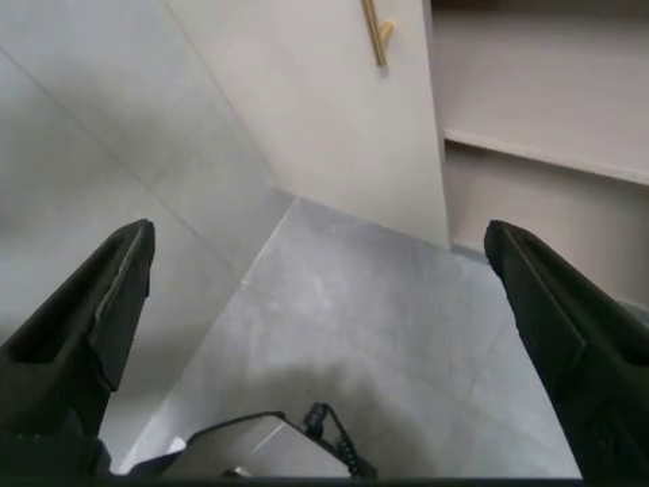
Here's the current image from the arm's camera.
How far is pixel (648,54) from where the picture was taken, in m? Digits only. 0.591
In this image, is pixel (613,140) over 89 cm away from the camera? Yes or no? no
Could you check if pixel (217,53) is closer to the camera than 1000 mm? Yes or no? yes
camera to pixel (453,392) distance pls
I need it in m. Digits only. 0.833
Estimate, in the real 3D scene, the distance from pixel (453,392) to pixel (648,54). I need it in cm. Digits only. 59.5
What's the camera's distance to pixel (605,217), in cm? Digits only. 76.8
